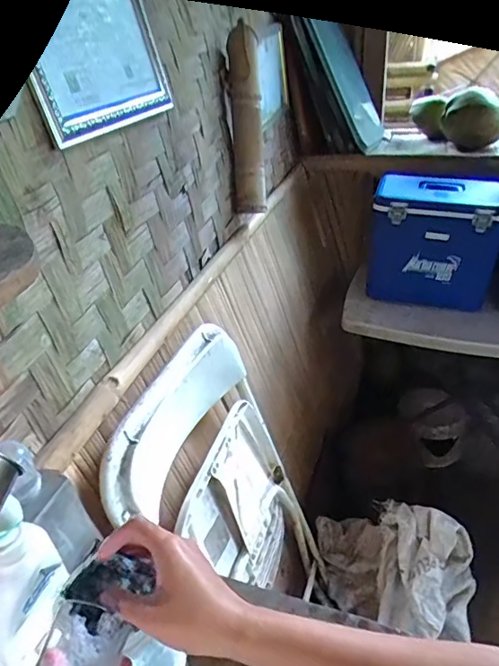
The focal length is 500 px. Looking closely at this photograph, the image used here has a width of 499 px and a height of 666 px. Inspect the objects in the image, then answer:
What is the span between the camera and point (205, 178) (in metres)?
1.117

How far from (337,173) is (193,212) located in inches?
33.78

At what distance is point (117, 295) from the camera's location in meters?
0.830

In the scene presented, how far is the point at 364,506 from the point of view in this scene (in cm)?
188.5

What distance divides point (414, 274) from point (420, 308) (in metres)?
0.119

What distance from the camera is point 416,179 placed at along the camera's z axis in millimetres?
1503

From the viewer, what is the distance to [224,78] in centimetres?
122.1

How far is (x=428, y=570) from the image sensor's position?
1156mm

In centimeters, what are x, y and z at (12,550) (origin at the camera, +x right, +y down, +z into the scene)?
(-20.8, 19.1, 43.9)

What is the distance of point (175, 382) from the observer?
839 mm

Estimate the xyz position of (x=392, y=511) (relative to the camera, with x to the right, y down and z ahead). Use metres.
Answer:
(0.359, 0.446, 1.255)

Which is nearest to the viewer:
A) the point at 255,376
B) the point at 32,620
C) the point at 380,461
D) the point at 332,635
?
the point at 332,635

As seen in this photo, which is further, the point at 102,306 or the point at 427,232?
the point at 427,232

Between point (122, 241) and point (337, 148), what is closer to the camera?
point (122, 241)

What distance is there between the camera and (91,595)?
1.313 feet

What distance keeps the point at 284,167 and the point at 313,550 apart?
1.150m

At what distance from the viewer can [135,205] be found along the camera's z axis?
874 mm

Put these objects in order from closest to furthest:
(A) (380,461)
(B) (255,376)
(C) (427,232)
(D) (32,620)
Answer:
(D) (32,620), (B) (255,376), (C) (427,232), (A) (380,461)

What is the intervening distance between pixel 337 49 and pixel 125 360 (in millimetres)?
1319

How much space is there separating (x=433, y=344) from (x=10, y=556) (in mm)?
1262

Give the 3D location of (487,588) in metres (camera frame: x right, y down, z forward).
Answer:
(0.653, 0.700, 1.374)

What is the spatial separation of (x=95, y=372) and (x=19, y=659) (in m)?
0.388

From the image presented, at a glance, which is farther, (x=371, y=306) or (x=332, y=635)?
(x=371, y=306)
